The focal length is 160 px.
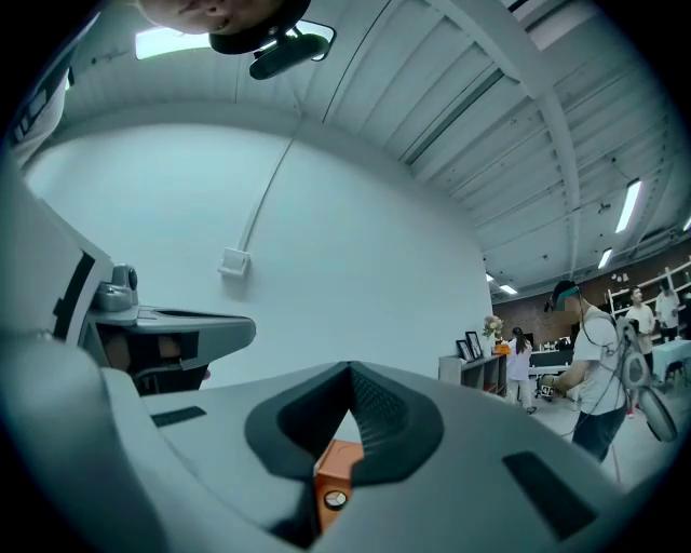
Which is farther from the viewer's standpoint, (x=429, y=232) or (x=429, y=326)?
(x=429, y=232)

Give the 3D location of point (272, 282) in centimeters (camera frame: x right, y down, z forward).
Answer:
(-26.7, 0.9, 54.1)

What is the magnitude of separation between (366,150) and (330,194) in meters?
0.656

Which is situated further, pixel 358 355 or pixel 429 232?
pixel 429 232

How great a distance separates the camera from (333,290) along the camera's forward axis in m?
0.635

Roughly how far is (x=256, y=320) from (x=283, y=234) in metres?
0.333

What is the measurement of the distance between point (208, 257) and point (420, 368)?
1.028m

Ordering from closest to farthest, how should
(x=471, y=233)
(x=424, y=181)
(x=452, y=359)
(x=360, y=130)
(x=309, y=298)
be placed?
(x=309, y=298), (x=452, y=359), (x=360, y=130), (x=424, y=181), (x=471, y=233)

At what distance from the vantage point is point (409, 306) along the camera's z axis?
31.12 inches

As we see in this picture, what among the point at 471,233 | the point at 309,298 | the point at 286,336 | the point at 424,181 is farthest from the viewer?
the point at 471,233

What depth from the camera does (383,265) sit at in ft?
2.574

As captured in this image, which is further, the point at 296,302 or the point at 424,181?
the point at 424,181

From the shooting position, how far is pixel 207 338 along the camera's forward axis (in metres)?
0.100

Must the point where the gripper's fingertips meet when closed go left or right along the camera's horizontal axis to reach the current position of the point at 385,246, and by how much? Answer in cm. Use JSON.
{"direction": "right", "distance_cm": 20.0}

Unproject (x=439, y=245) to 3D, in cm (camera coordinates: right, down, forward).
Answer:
(65.9, -24.7, 107.7)

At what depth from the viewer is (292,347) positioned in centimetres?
51.3

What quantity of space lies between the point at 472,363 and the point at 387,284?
725mm

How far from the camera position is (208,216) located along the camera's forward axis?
0.487 metres

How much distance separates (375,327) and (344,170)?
0.888m

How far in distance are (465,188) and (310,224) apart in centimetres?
173.1

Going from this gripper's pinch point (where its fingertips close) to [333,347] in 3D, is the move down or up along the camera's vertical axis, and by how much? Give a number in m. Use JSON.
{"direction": "down", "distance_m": 0.196}

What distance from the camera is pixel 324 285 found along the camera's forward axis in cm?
62.4

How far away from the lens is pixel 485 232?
1.936 meters

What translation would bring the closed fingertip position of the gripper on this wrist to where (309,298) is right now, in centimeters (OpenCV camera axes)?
(-13.7, 1.6, 47.8)

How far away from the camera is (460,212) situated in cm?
150.4

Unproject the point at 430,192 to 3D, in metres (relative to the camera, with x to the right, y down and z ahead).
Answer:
(0.731, -0.783, 1.275)

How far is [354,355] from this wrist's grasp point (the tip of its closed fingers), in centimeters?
55.0
